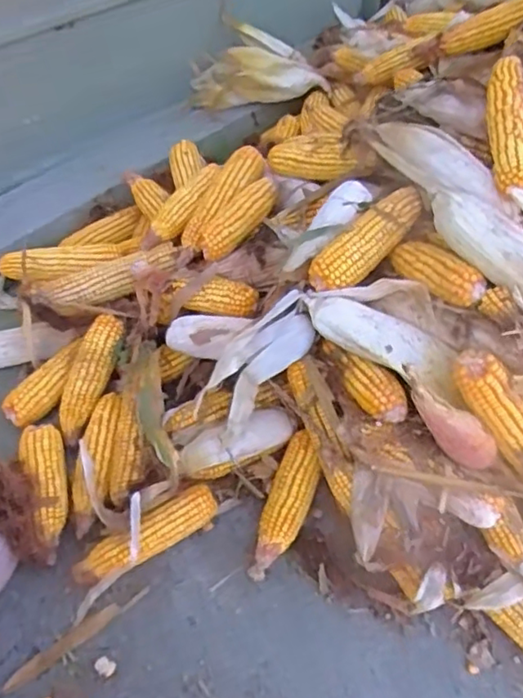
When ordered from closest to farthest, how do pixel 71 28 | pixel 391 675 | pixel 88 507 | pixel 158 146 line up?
pixel 391 675 < pixel 88 507 < pixel 71 28 < pixel 158 146

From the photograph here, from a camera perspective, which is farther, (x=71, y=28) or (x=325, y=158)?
(x=71, y=28)

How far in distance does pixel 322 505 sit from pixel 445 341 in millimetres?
248

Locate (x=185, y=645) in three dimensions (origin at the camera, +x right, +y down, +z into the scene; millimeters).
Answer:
(-80, 313, 652)

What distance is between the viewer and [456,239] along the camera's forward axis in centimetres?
58.8

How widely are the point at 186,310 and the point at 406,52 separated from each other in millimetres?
584

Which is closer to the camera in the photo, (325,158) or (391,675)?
(391,675)

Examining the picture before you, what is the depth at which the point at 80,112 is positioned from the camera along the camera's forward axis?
1006mm

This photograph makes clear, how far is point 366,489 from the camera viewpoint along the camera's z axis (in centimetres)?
64.9

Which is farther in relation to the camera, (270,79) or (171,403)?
(270,79)

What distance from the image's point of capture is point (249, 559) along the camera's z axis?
2.262 ft

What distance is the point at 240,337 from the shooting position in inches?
27.44

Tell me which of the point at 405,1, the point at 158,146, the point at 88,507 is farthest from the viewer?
the point at 405,1

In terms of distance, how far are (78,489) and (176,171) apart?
502 millimetres

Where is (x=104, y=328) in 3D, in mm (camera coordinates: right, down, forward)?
(-204, -28, 784)

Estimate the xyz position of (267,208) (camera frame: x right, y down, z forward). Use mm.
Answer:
(9, -193, 815)

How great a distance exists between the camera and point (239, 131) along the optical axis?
3.502 ft

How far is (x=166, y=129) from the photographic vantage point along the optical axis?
41.81 inches

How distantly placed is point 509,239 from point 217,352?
0.36 metres

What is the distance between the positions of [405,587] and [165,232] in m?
0.54

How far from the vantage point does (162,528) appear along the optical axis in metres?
0.69

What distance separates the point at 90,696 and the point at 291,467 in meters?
0.31

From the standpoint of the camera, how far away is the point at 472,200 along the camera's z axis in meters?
0.59
